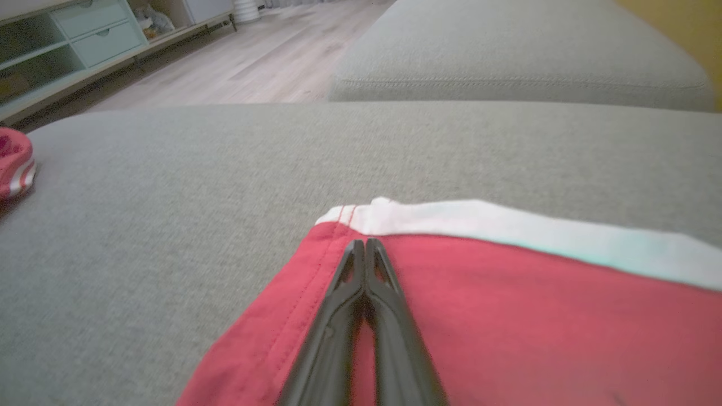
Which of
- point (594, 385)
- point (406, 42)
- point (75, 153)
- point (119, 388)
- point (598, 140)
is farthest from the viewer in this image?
point (406, 42)

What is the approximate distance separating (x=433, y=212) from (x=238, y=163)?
0.144 m

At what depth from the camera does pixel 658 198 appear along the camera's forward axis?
5.33 inches

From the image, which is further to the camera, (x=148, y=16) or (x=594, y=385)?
(x=148, y=16)

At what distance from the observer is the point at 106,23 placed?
1.497 meters

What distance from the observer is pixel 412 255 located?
11.8 centimetres

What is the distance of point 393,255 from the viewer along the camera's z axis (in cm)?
11.8

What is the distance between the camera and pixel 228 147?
220 mm

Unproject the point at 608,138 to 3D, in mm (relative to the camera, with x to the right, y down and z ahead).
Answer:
(165, -58, 181)

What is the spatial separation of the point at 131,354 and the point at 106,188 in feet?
0.497

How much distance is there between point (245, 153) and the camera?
20.9cm

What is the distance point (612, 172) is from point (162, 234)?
0.255 meters

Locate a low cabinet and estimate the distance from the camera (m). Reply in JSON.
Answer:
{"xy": [68, 40], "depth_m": 1.349}

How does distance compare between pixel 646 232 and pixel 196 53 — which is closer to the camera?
pixel 646 232

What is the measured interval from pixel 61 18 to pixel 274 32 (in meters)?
1.305

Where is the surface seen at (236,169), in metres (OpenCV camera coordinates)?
(-0.086, -0.039, 0.192)

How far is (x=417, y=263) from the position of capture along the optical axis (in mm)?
115

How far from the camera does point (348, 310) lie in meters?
0.076

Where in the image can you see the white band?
(507,225)
